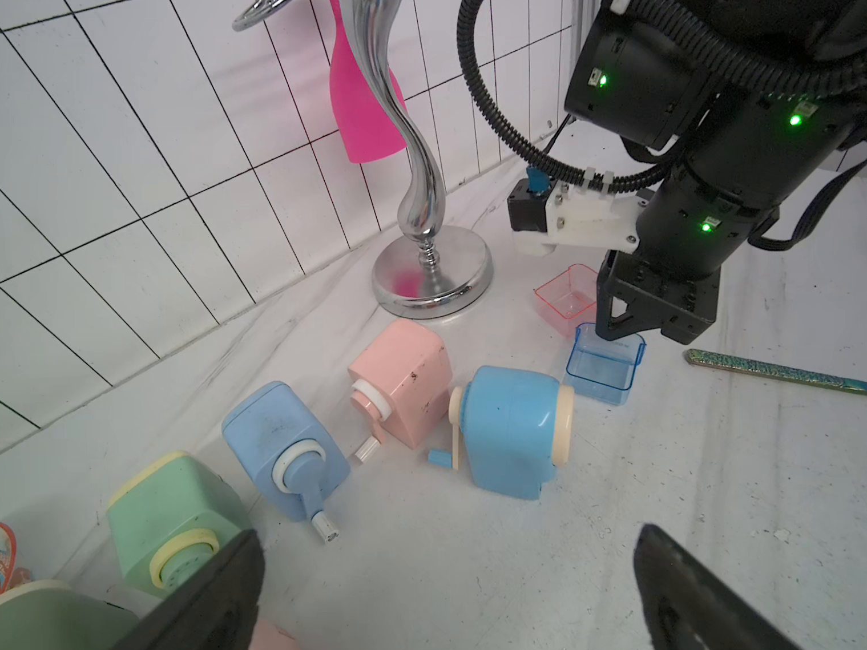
Q: From the fingertips, how far forward (along the gripper axis) is the blue pencil sharpener near column 509, row 432?
[A] 4.5 in
[B] 2.6 in
A: A
Q: can u tell if the blue pencil sharpener near column 509, row 432 is left or right of gripper
[A] right
[B] left
A: A
